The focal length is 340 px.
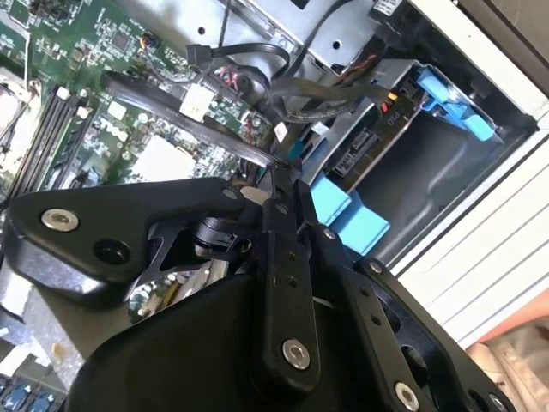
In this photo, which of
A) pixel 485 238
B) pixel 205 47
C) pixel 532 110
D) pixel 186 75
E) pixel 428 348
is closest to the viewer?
pixel 428 348

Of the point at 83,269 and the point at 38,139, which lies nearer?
the point at 83,269

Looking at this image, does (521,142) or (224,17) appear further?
(224,17)

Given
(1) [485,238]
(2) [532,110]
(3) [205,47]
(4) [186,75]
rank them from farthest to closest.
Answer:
(1) [485,238], (4) [186,75], (3) [205,47], (2) [532,110]

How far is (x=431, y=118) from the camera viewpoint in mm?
259

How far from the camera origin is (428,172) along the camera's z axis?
0.741ft

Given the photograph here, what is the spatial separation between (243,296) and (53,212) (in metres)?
0.04

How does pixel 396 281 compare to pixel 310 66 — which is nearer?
pixel 396 281

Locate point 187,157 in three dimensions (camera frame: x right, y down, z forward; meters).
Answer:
(-0.080, -0.044, 0.316)

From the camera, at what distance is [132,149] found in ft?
1.04

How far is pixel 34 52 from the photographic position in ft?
0.93

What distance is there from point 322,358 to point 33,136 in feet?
1.11

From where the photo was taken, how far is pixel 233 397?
5.9cm

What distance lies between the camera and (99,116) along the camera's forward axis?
0.30 meters

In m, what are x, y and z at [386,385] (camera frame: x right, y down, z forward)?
(0.021, 0.034, 0.064)

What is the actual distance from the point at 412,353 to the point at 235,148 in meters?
0.10

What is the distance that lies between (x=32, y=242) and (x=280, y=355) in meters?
0.05

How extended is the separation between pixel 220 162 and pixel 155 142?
0.06 metres

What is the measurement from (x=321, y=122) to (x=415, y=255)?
0.10m

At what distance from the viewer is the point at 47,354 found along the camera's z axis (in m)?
0.07

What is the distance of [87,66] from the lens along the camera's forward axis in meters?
0.29

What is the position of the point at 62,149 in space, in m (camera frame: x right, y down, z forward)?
(-0.184, -0.048, 0.294)

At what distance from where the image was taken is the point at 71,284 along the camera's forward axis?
64mm
